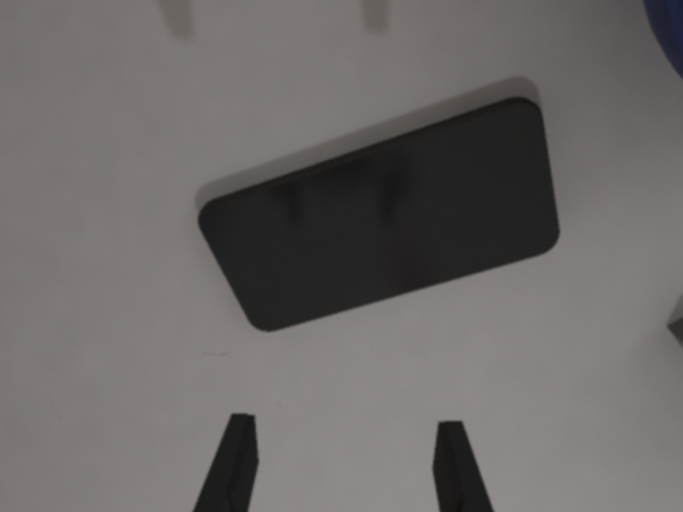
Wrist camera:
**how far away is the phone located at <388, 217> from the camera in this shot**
About 217 millimeters from the camera.

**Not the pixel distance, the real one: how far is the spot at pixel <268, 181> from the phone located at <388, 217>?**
Estimated: 57 millimeters.

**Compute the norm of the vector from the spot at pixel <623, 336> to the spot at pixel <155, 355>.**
About 258 millimeters apart.

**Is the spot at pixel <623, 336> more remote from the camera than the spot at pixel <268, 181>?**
yes

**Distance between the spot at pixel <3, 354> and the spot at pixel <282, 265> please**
It comes to 172 millimeters.

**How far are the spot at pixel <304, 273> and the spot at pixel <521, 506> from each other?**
They're about 237 millimeters apart.

